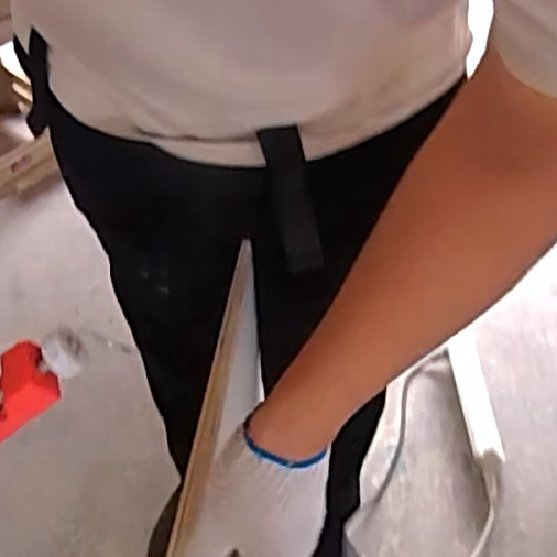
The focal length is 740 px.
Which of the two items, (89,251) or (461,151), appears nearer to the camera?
(461,151)

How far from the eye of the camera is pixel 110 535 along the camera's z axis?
1238 millimetres

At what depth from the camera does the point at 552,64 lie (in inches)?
11.25

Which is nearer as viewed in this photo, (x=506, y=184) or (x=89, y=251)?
(x=506, y=184)

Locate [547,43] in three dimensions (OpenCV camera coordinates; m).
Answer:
(0.105, -0.092, 0.279)

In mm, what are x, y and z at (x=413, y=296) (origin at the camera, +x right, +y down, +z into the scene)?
(77, 9, 428)

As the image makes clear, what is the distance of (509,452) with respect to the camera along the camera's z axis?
133.5 centimetres

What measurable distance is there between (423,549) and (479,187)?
0.996 m

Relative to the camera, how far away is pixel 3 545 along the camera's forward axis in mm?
1183

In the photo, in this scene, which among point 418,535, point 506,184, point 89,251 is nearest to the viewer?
point 506,184

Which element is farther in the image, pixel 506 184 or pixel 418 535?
pixel 418 535

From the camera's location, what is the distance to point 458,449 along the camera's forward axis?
133.6cm

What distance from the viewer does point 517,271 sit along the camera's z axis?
0.411 metres

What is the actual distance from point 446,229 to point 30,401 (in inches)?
10.78

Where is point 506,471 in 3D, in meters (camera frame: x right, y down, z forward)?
(0.385, 0.319, 1.307)

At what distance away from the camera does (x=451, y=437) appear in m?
1.346

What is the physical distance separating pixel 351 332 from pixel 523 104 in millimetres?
182

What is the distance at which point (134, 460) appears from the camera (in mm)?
1302

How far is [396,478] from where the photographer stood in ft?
4.309

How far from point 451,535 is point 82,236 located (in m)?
0.904

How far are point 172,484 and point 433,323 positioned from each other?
95.1cm

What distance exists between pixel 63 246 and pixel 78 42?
3.991 ft

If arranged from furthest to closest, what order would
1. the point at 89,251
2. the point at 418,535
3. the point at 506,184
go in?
the point at 89,251
the point at 418,535
the point at 506,184
